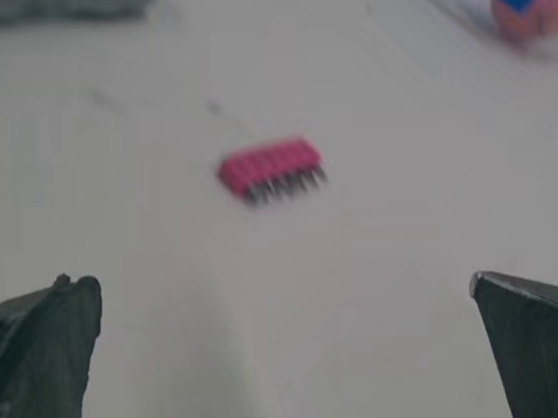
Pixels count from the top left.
### Which is the more distant of the point at [199, 156] and the point at [130, 21]? Format: JSON
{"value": "point at [130, 21]"}

### Is the point at [280, 392] in front of the point at [173, 22], as seen from the camera? Format: JSON
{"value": true}

### Depth of the point at [56, 292] from the viewer, in centimetres? Format: JSON
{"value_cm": 8.2}

### closer one? the point at [300, 147] / the point at [18, 411]
Format: JSON
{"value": "point at [18, 411]"}

### How far is the point at [130, 21] away from the point at [300, 147], in centimetres? Format: JSON
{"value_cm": 10.3}

### Based on this photo, what's the distance between the point at [56, 292] and the point at [173, 22], in centimetres? Format: JSON
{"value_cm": 20.8}

### What is the Euclidean distance between the point at [18, 411] and the point at [199, 156], in centimetres? Format: JSON
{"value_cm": 14.3}

